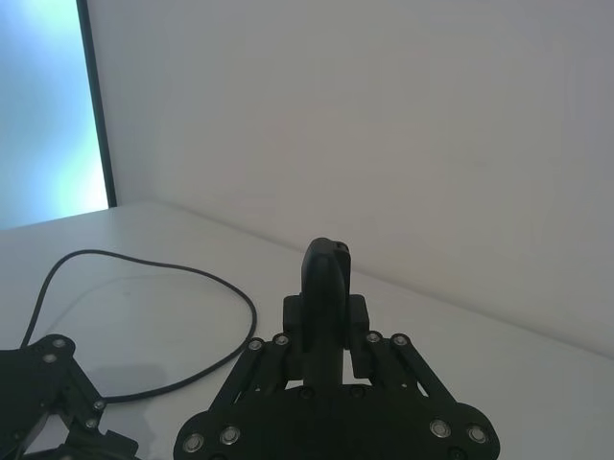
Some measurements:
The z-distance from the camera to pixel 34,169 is 899 mm.
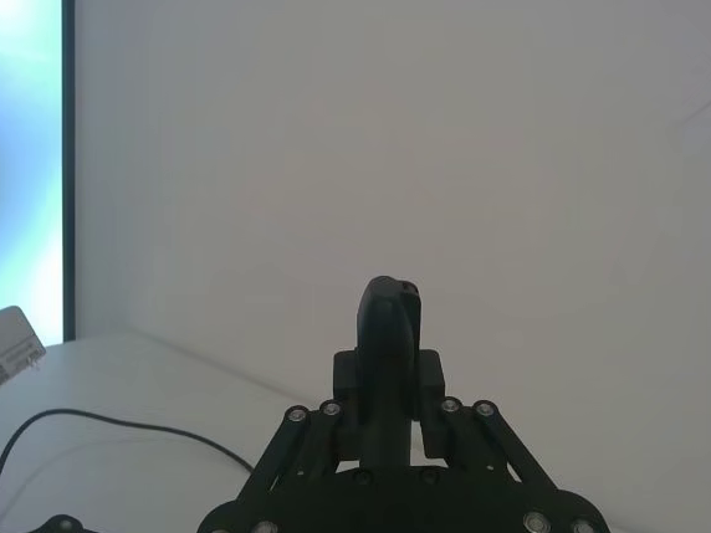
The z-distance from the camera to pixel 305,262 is 663 mm.
